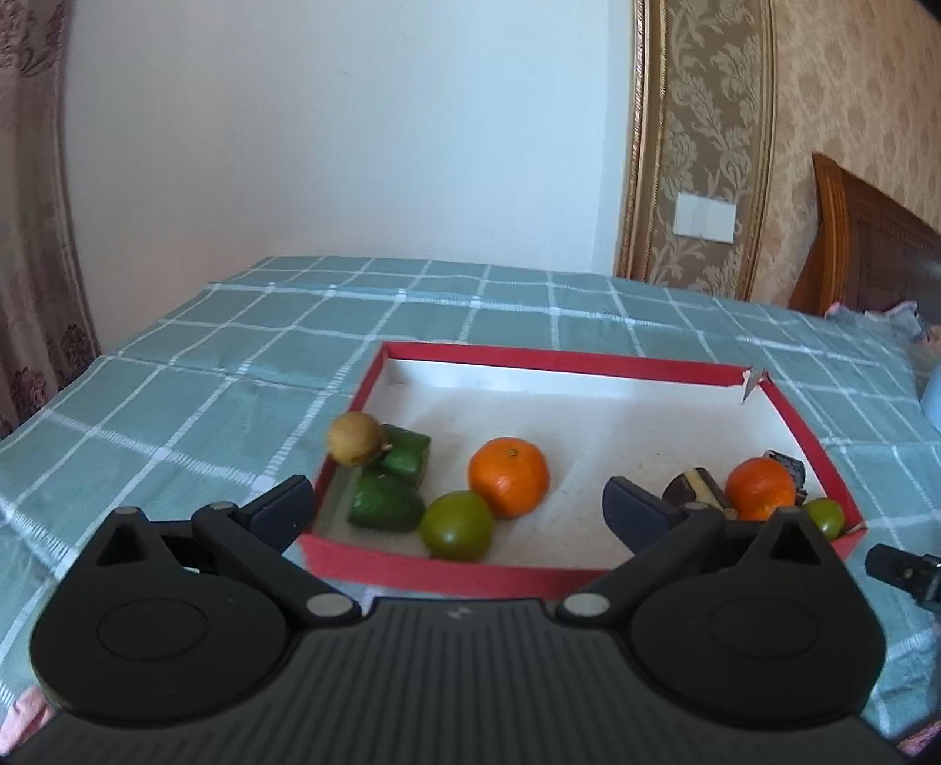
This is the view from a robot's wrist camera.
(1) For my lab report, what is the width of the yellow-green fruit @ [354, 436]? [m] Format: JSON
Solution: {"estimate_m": 0.029}
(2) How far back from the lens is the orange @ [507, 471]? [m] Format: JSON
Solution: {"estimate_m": 0.214}
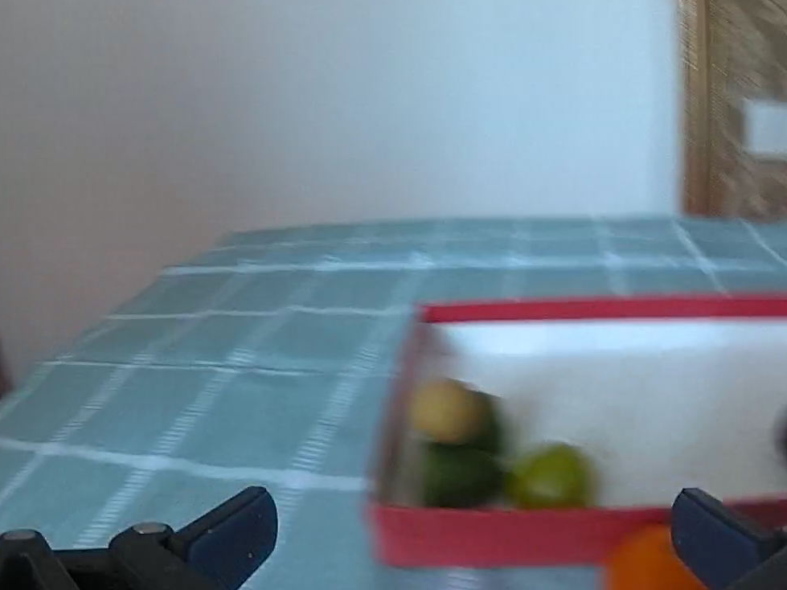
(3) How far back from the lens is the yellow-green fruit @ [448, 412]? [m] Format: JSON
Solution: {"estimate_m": 0.239}
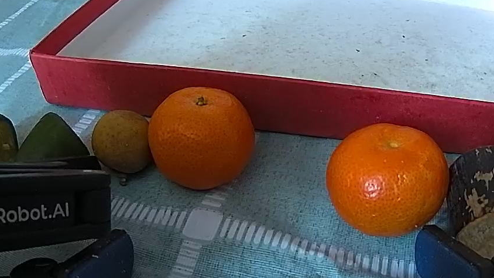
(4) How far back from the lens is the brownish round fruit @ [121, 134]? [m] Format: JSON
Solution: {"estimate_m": 0.177}
